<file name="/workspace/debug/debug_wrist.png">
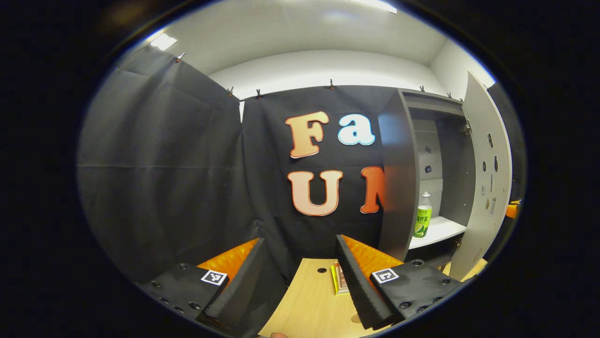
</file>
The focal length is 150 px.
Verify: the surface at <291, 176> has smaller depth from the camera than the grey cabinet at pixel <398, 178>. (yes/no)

no

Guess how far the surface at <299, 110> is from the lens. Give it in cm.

100.8 centimetres

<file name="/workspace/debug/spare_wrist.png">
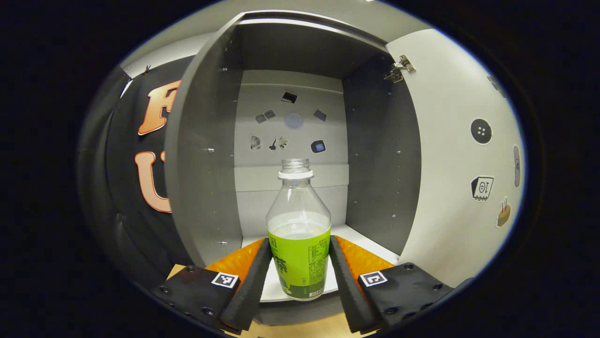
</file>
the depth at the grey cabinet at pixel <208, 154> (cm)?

19.3 centimetres

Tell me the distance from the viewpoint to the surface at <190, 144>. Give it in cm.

12.9 centimetres

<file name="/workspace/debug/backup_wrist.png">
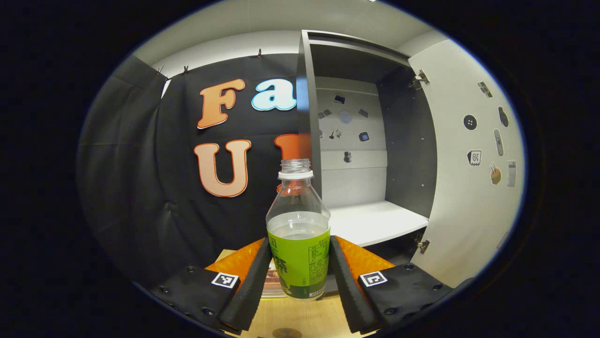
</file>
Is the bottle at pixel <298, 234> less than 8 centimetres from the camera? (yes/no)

no

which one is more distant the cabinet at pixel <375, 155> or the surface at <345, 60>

the cabinet at pixel <375, 155>

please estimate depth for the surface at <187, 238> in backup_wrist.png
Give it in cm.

63.5 centimetres

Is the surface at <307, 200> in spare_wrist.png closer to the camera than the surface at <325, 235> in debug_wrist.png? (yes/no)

yes

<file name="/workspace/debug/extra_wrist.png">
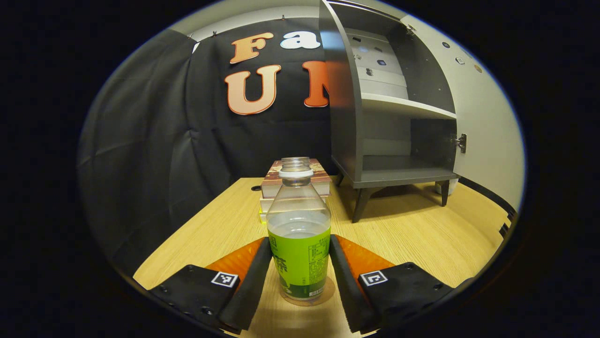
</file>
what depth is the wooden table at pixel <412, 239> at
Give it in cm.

24.0 centimetres

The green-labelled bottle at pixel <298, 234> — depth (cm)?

10.5 centimetres

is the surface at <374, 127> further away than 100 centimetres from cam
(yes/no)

no

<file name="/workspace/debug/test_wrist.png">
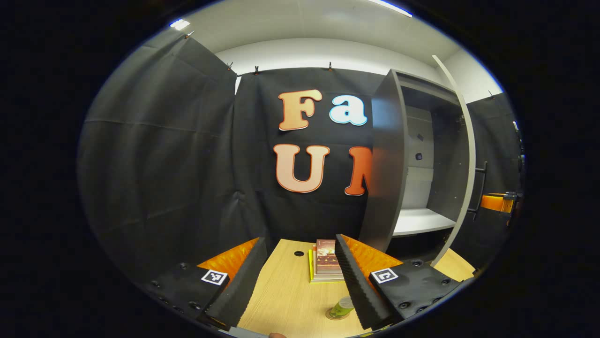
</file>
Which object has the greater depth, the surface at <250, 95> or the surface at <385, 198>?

the surface at <250, 95>

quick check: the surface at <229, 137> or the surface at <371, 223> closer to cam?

the surface at <371, 223>

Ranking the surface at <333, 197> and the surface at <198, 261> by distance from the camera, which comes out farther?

the surface at <333, 197>

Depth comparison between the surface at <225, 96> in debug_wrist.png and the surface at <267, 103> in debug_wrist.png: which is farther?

the surface at <267, 103> in debug_wrist.png

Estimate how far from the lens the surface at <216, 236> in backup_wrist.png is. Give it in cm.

70.3 centimetres

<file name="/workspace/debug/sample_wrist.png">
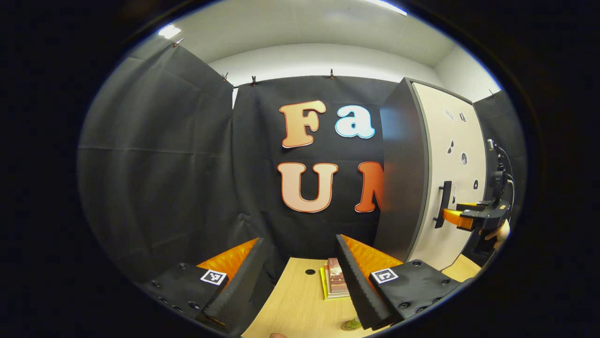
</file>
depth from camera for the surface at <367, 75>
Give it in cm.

89.3 centimetres

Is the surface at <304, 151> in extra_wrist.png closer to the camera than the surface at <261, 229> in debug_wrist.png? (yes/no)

yes

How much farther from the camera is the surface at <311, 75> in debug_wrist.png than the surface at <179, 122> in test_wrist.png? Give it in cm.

76.3 centimetres

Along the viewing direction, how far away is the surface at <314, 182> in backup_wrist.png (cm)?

24.9 centimetres

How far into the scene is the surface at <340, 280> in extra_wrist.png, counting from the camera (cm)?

7.5 centimetres

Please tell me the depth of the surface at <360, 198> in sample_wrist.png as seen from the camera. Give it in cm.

77.7 centimetres

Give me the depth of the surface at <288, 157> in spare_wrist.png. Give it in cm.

44.0 centimetres

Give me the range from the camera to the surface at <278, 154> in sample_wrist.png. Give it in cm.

87.9 centimetres

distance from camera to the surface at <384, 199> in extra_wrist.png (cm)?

44.2 centimetres

